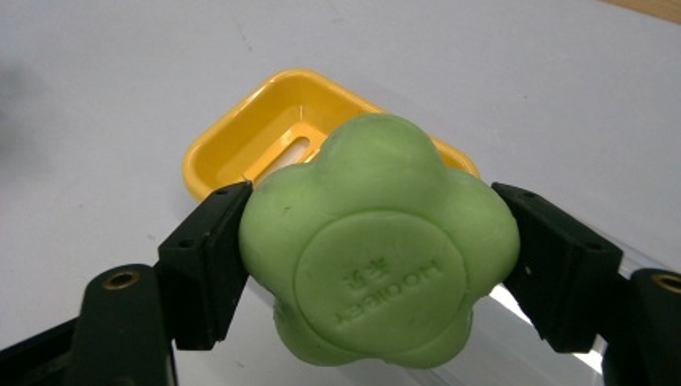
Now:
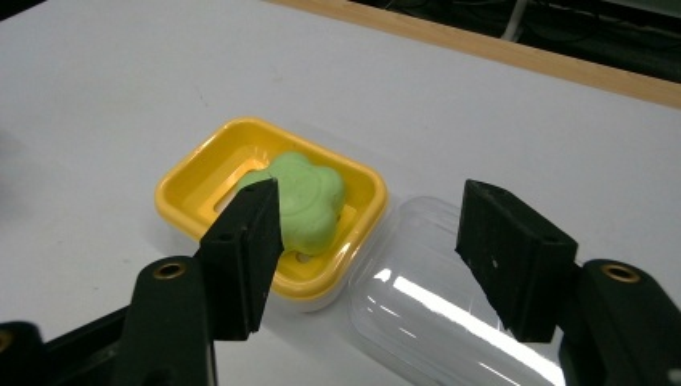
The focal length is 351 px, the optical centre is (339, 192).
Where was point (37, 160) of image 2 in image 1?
[60, 104]
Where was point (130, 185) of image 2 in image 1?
[159, 143]
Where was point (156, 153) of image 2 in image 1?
[190, 106]
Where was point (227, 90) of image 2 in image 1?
[275, 32]
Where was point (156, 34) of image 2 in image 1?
out of view
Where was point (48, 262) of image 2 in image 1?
[67, 229]
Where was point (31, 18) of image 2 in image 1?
out of view
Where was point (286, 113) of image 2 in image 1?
[346, 65]
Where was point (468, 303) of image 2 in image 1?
hidden
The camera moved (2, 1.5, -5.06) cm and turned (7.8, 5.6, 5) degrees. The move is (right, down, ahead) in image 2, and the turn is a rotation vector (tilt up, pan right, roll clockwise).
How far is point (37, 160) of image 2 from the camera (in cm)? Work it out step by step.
Same point in image 1: (60, 104)
Lens distortion: small
With the camera's turn undone = (60, 104) rotated by (-7.8, -5.6, -5) degrees = (1, 175)
Parallax in x = 1 − 37 = -36 px
Pixels from centre = 1 − 339 = -338 px
Depth = (focal length × move right − pixels from centre × move ahead) ÷ parallax = (351 × 2 − (-338) × (-5.06)) ÷ (-36) = (702 − 1710.28) ÷ (-36) = -1008.28 ÷ (-36) = 28.0 cm
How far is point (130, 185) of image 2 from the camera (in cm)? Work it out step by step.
Same point in image 1: (159, 143)
Lens distortion: small
With the camera's turn undone = (159, 143) rotated by (-7.8, -5.6, -5) degrees = (113, 208)
Parallax in y = 208 − 185 = 23 px
Pixels from centre = 208 − 192 = 16 px
Depth = (focal length × move down − pixels from centre × move ahead) ÷ parallax = (351 × 1.5 − 16 × (-5.06)) ÷ 23 = (526.5 − (-80.96)) ÷ 23 = 607.46 ÷ 23 = 26.4 cm
